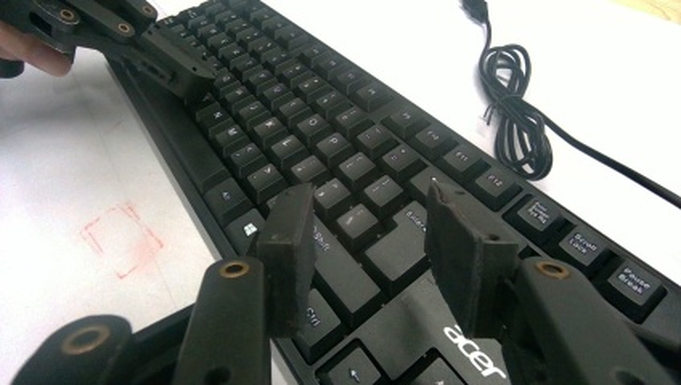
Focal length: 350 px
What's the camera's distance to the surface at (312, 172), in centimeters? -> ~16.6 centimeters
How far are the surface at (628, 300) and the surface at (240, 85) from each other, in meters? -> ~0.215 meters
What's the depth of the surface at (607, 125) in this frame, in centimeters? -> ~20.6 centimeters
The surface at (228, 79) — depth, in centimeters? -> ~22.0 centimeters
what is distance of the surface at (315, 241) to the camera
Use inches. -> ~5.7 inches
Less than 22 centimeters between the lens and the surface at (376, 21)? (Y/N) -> N
